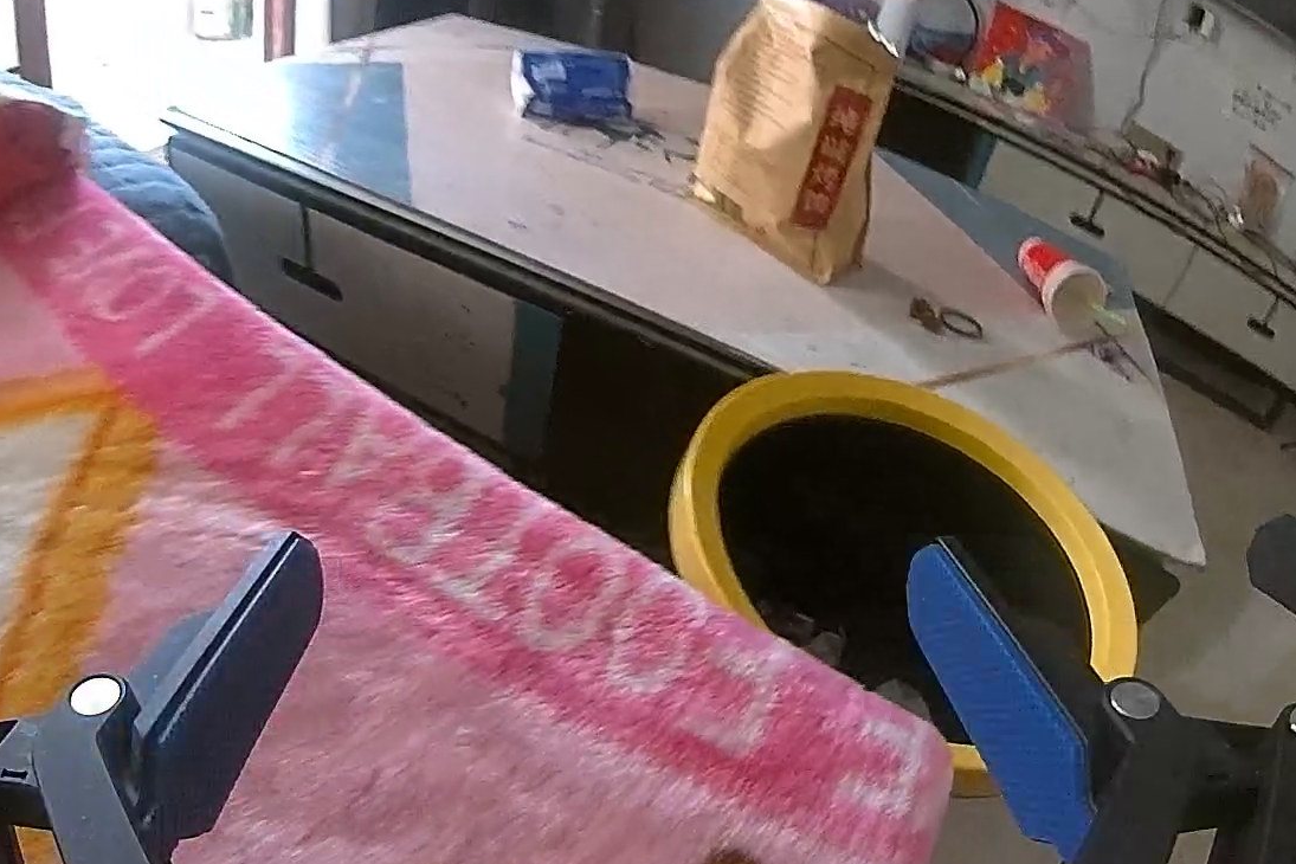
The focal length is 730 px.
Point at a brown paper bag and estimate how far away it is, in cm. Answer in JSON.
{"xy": [801, 81], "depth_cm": 63.1}
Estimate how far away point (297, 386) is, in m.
0.28
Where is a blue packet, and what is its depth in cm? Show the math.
Pixel: (559, 86)
Edges: (511, 86), (629, 86)
Apparent span = 629 - 511 = 118 px
Real span ~ 16.0 cm
Distance from the camera = focal length * real span / apparent span = 730 * 16.0 / 118 = 99.0 cm
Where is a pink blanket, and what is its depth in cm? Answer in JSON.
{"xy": [552, 829], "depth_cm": 16.4}
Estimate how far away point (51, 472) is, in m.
0.21
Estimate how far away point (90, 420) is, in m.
0.23
